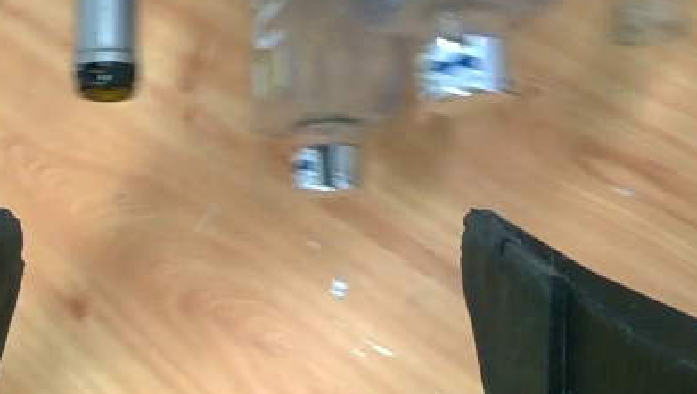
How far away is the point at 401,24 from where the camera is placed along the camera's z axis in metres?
0.297

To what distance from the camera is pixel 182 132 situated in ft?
1.576

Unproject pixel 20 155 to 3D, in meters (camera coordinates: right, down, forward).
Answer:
(-0.227, -0.028, 0.511)

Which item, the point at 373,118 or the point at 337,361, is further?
the point at 337,361

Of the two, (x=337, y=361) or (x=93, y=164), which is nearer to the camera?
(x=337, y=361)

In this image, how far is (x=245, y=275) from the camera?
1.501 ft

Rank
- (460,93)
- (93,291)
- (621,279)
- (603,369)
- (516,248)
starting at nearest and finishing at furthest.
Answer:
(603,369), (516,248), (460,93), (621,279), (93,291)

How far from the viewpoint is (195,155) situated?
18.75 inches

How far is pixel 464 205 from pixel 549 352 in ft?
1.063

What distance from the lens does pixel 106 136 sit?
19.49 inches

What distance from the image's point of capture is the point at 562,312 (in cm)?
10.3

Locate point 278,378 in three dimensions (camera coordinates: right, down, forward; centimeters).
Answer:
(-4.1, 10.2, 44.4)

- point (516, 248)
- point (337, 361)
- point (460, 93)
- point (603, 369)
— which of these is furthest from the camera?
point (337, 361)

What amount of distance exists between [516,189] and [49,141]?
30.7 centimetres

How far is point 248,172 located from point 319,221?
55mm

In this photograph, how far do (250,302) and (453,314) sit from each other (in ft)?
0.385

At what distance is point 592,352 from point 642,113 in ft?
1.140

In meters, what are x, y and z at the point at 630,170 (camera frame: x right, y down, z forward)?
(0.144, -0.015, 0.411)

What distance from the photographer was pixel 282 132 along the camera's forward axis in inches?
15.12

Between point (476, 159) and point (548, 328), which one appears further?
point (476, 159)

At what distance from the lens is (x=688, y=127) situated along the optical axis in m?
0.406

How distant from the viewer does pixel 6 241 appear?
0.441 ft

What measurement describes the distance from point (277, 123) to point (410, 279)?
0.119 meters
